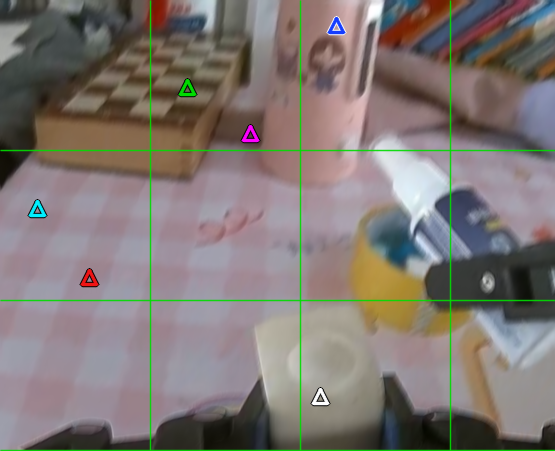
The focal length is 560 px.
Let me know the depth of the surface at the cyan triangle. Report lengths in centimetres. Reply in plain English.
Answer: Somewhere near 42.2cm.
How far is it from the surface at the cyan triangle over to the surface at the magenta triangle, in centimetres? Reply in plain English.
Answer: About 21.6cm, straight-line.
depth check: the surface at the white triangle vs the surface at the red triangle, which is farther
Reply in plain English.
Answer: The surface at the red triangle is deeper.
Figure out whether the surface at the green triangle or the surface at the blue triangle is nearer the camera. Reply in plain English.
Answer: The surface at the blue triangle is in front.
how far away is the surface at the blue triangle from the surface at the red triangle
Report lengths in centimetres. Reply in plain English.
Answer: Estimated: 25.3cm.
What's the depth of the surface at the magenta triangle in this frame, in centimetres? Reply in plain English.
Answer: Depth: 53.8cm.
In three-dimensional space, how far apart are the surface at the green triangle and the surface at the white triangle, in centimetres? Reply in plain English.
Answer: Approximately 44.0cm.
